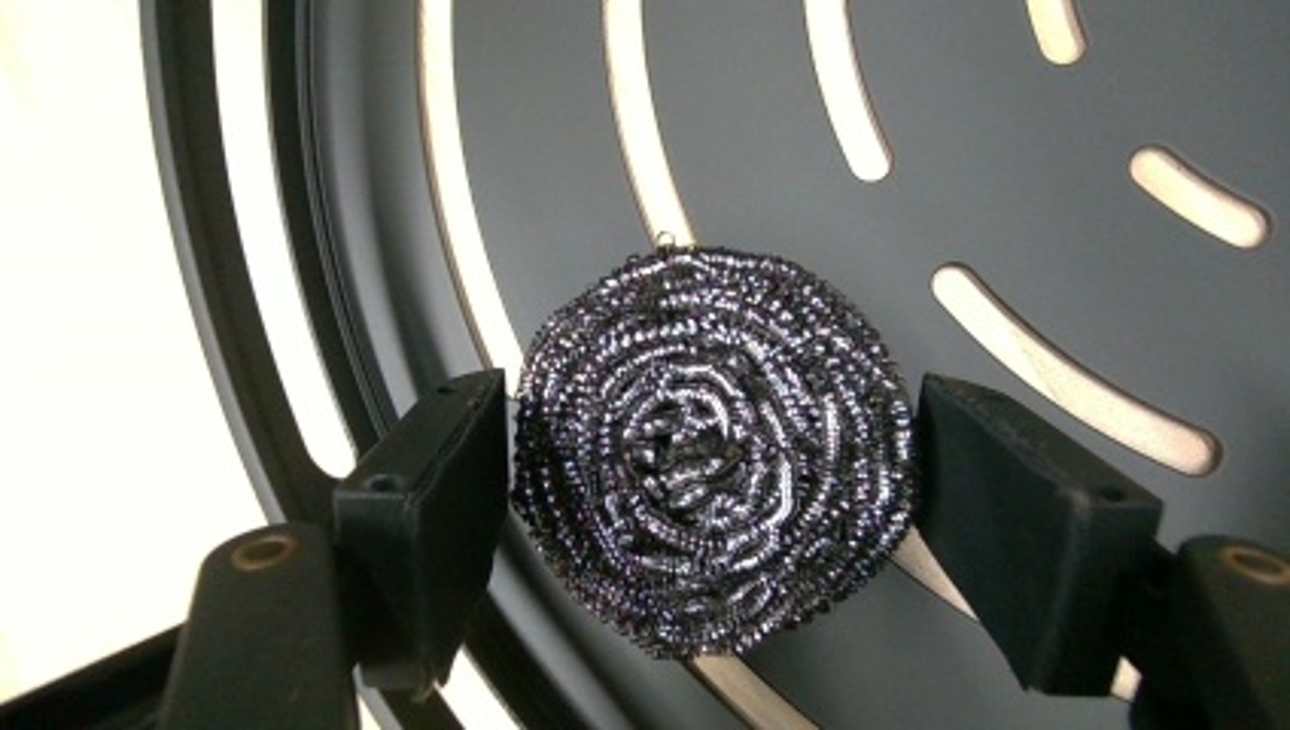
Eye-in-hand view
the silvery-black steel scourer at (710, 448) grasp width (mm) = 49
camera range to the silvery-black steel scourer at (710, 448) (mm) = 79
